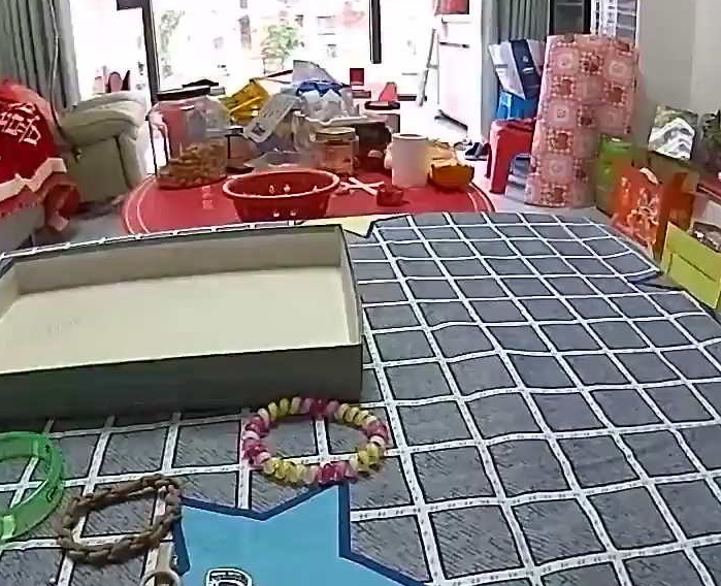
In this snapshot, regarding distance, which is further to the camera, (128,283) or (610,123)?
(610,123)

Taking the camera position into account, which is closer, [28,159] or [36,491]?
[36,491]

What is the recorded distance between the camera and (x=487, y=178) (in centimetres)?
310.5

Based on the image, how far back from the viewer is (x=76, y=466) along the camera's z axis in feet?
0.971

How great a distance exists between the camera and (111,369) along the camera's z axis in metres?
0.323

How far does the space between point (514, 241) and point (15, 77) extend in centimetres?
338.0

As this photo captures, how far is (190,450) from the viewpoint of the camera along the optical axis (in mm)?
309

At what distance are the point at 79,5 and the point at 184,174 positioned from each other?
2.825m

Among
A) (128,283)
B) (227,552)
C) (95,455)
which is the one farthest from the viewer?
(128,283)

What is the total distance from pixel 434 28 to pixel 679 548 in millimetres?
4951

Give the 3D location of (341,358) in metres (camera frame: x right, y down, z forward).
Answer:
(-0.010, 0.035, 0.336)

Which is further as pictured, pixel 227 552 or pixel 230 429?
pixel 230 429

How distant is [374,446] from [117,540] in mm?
129

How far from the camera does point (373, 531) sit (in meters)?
0.256

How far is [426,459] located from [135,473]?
0.476ft

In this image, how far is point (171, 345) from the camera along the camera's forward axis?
0.407 m

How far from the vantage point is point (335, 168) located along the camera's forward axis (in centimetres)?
132.0

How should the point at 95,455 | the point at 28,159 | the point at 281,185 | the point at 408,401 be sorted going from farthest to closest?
the point at 28,159, the point at 281,185, the point at 408,401, the point at 95,455

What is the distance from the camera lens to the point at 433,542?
0.250m

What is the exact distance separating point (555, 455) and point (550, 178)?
2.541m

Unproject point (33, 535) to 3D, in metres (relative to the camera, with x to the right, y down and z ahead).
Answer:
(-0.152, 0.105, 0.249)

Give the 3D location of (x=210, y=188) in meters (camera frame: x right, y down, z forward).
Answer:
(-0.305, -0.227, 1.295)

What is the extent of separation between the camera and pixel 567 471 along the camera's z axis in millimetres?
292
